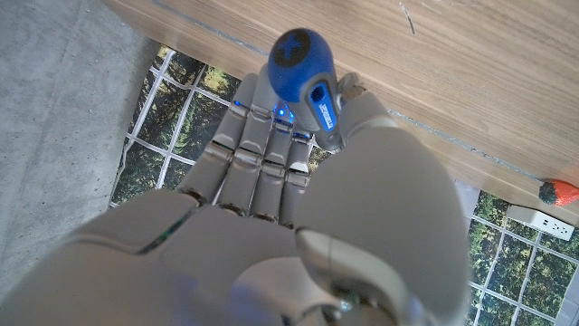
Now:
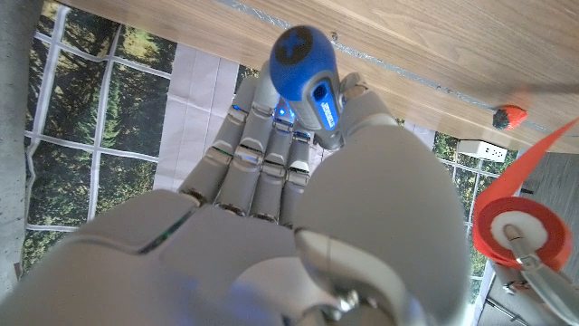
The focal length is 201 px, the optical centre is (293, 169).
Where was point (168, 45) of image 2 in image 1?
[236, 82]
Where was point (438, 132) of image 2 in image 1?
[483, 191]
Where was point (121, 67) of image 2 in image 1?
[199, 95]
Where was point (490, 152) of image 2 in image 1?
[550, 226]
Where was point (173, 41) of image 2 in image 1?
[239, 79]
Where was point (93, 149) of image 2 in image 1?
[166, 154]
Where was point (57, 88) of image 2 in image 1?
[153, 105]
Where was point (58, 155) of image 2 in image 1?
[143, 154]
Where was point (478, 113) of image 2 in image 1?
[524, 181]
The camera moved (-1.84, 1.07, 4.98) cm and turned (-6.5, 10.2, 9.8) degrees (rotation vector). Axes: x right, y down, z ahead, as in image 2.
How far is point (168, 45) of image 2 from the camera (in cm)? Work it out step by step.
In image 1: (236, 82)
Lens distortion: small, but non-square pixels can throw off triangulation
Estimated depth ≈ 49.9 cm
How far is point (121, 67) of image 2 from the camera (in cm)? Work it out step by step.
In image 1: (199, 95)
Lens distortion: small, but non-square pixels can throw off triangulation
Estimated depth ≈ 47.6 cm
